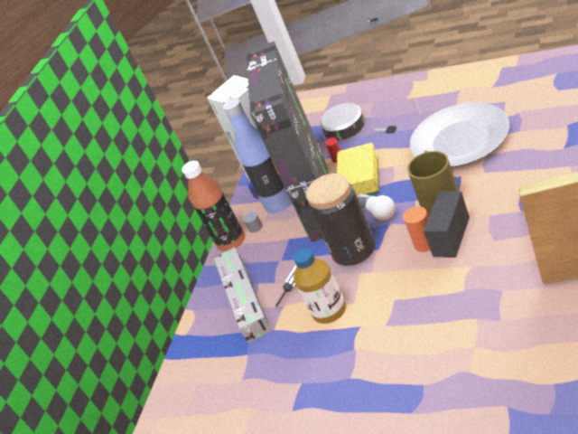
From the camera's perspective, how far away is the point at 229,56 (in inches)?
145.02

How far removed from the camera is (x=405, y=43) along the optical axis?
10.716 ft

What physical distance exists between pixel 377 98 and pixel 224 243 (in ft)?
1.522

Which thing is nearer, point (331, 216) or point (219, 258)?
point (331, 216)

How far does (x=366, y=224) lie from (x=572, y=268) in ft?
1.098

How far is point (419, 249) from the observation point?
141.3 cm

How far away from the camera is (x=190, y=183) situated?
152.0 cm

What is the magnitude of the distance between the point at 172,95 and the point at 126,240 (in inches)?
71.94

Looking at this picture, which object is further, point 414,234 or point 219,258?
point 219,258

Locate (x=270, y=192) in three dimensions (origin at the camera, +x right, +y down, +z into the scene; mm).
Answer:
(-34, -45, 1598)

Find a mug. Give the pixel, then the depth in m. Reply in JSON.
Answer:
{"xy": [433, 183], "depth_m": 1.413}

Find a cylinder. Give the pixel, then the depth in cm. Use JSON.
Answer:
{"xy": [252, 221], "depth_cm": 159.4}

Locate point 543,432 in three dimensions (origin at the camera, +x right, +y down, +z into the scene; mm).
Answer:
(317, 269, 1100)

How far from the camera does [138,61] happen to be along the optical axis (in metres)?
3.990

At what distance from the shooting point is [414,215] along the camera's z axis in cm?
138.7

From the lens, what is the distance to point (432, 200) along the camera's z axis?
56.57 inches

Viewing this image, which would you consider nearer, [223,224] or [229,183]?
[223,224]

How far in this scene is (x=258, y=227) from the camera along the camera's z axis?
160.6 cm

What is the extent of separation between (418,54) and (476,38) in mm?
210
